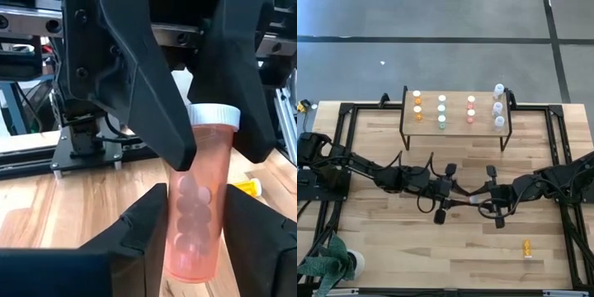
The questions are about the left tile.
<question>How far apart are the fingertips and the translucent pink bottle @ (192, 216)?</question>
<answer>Looks like 1.5 cm.</answer>
